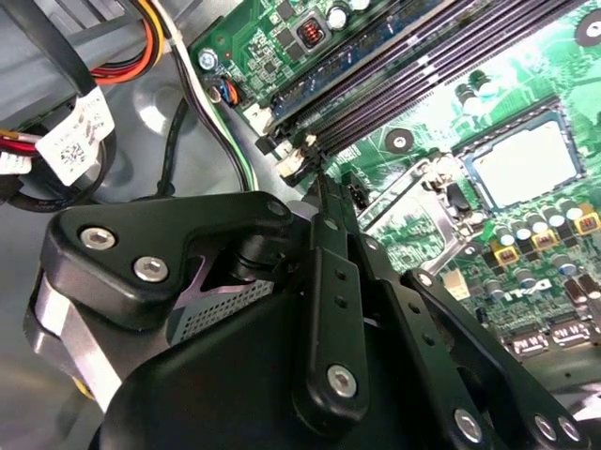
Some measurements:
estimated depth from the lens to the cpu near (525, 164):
15 centimeters.
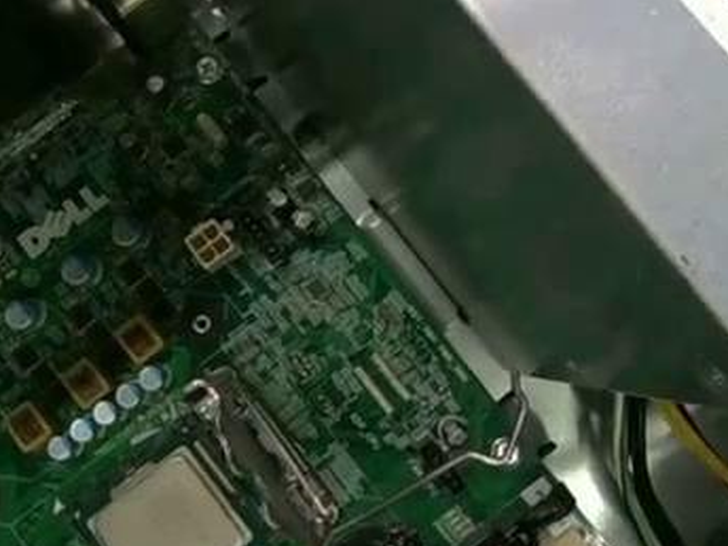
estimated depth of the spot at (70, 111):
23 centimeters.
